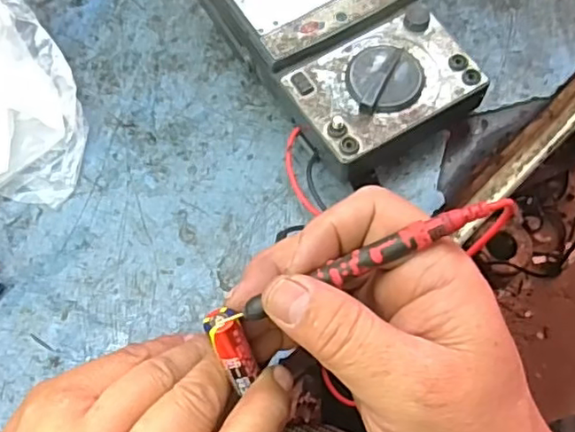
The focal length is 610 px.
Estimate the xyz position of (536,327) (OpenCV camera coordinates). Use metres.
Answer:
(0.470, 0.211, 1.173)

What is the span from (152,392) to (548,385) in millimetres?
1077

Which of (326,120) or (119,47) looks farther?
(119,47)

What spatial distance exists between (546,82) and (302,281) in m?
0.279

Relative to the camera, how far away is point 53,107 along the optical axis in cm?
39.0

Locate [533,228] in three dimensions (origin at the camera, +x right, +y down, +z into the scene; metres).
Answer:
(0.487, 0.024, 1.226)

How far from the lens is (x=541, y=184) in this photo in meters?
1.270

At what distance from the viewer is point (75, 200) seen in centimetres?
39.2

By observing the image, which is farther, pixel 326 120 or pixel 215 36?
pixel 215 36

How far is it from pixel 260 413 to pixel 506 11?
0.345m

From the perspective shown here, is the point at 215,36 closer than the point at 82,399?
No

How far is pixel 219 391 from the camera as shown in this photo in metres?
0.248

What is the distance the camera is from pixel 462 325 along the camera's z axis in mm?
225

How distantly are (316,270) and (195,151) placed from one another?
0.638 feet

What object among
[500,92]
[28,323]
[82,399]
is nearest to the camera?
[82,399]

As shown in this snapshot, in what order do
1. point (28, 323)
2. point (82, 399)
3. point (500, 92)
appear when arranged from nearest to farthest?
point (82, 399) < point (28, 323) < point (500, 92)

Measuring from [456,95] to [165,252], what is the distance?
201 millimetres

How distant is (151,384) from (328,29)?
242 mm

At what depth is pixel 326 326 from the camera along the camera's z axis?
0.712 feet

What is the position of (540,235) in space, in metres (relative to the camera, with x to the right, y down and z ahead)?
(0.508, 0.039, 1.249)

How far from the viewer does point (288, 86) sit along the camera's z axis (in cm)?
37.4

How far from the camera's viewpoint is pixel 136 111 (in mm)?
418

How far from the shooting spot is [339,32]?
0.383m
